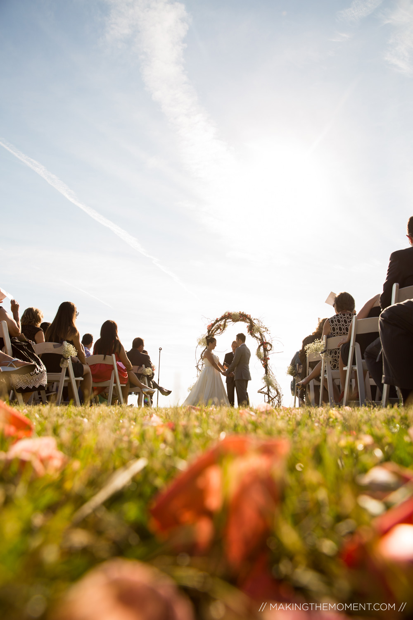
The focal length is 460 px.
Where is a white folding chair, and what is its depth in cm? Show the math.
Position in the image: (359, 361)
Edges: (345, 405), (363, 318)
Apparent size = √((363 - 345)² + (405 - 318)²) = 89 px
Actual size ≈ 87.5 cm
Depth = focal length × actual size / apparent size = 460 × 87.5 / 89 = 452.2 cm
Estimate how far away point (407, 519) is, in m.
1.419
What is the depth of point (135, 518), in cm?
147.7
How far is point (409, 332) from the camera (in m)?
3.325
